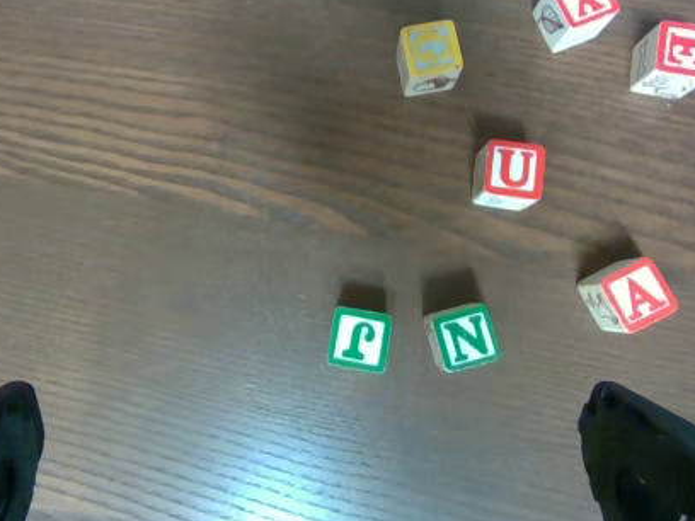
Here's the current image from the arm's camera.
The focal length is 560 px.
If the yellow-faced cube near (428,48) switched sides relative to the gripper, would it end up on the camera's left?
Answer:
Yes
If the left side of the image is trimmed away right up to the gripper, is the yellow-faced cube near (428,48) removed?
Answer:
No
